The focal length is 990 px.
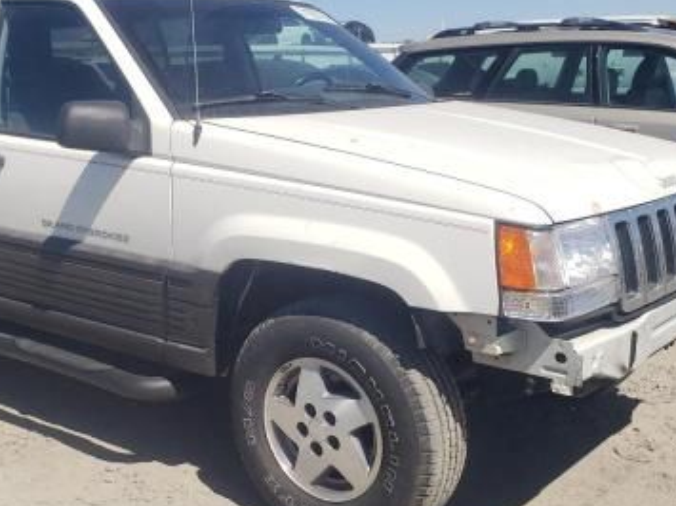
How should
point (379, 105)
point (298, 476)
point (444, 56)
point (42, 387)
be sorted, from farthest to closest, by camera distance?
1. point (444, 56)
2. point (42, 387)
3. point (379, 105)
4. point (298, 476)

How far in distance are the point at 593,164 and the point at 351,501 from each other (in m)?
1.44

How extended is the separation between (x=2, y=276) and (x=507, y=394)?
2.25m

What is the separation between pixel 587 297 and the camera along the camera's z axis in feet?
10.2

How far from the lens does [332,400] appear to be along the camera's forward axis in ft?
11.2

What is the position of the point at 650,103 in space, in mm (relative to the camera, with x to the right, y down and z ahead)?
(2342, -1121, 7635)

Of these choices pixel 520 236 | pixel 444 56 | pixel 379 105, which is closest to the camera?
pixel 520 236

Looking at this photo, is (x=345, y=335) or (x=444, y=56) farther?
(x=444, y=56)

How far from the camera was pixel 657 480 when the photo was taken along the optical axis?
4.07 meters

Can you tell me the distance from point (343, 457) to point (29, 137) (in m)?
1.93

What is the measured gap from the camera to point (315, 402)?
11.3 feet

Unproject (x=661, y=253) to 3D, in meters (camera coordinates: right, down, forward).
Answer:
(1.12, 0.01, 3.51)

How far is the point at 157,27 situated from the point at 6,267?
1.24 metres

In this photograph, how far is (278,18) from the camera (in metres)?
4.64

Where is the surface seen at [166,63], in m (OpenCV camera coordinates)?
(-0.68, -0.75, 3.91)

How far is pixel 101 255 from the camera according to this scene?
389 centimetres

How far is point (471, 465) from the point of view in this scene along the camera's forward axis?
4.19m

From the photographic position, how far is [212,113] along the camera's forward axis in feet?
12.3

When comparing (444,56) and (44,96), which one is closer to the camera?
(44,96)

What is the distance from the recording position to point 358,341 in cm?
327

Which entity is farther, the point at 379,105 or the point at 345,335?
the point at 379,105

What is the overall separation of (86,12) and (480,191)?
1.91 meters

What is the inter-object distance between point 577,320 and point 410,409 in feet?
1.97
